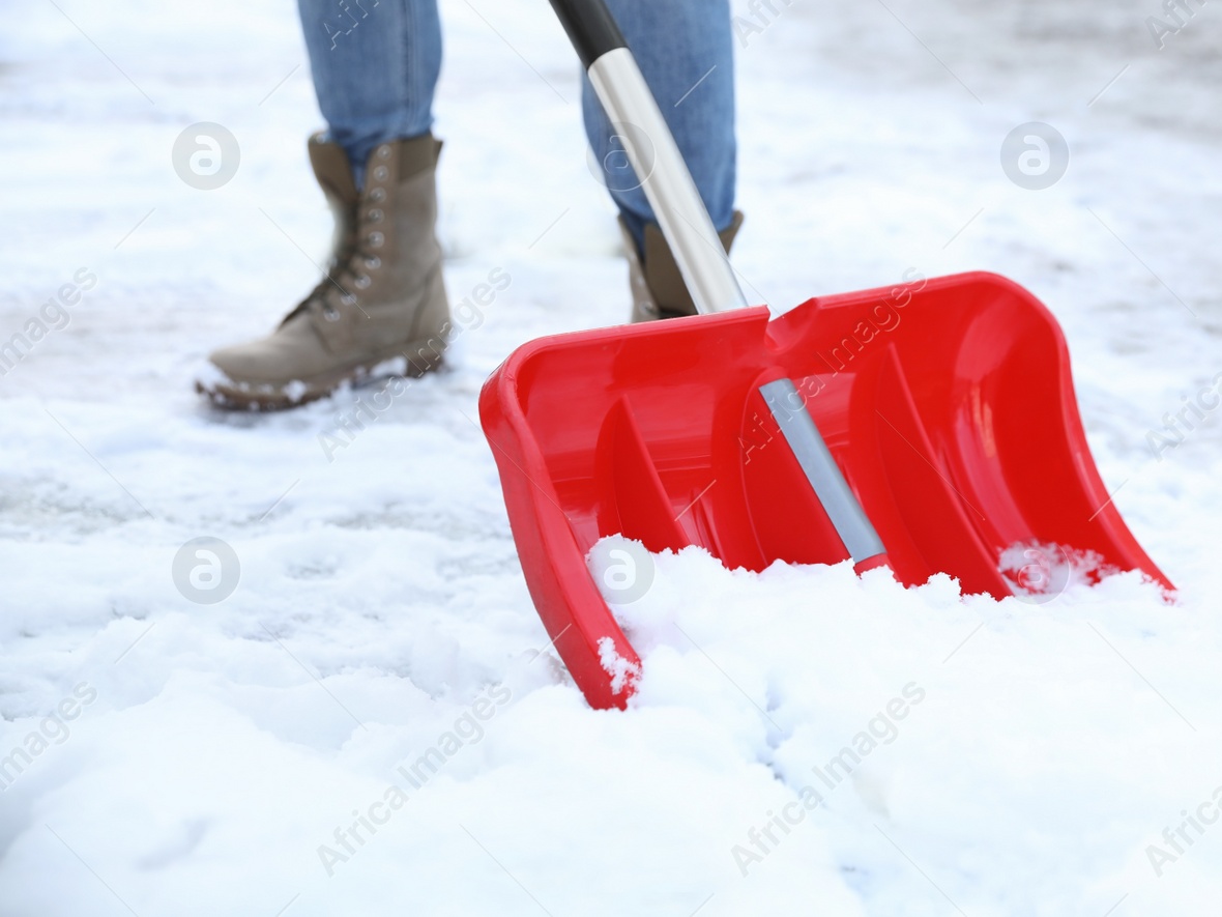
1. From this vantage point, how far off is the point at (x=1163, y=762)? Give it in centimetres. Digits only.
105
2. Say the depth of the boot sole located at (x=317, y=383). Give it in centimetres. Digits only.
160
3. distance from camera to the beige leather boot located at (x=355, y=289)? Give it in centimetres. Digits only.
161
